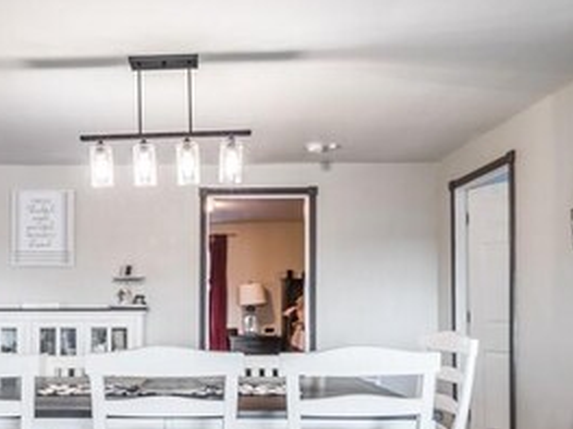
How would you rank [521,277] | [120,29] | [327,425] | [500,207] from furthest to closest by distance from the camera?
1. [500,207]
2. [521,277]
3. [120,29]
4. [327,425]

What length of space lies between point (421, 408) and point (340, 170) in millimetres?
3430

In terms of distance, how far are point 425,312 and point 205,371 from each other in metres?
3.65

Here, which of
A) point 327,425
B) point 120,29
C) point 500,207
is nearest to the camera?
point 327,425

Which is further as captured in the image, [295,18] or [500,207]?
[500,207]

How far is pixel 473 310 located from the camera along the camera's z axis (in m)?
4.82

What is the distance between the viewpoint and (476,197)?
4922 millimetres

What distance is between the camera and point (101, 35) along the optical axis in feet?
8.82

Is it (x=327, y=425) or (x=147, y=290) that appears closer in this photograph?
(x=327, y=425)

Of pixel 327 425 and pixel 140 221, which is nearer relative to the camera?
pixel 327 425

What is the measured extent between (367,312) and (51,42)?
3.37 m

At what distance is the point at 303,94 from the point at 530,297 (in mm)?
1739

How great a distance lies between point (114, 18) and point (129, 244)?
2.75m

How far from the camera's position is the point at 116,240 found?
5028 millimetres

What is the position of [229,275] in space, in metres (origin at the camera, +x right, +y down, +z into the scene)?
(-0.79, 0.84, 8.61)

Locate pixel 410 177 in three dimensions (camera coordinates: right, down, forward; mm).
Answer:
(943, -260, 5440)

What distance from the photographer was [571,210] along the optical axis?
357 cm

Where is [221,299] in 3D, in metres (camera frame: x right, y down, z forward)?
(-0.89, 1.15, 8.49)

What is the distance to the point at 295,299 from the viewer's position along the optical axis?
27.5 ft

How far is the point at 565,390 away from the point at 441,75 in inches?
67.9

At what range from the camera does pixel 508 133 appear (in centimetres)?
430

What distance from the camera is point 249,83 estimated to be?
11.0 ft

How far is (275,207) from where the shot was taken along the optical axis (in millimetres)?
8000
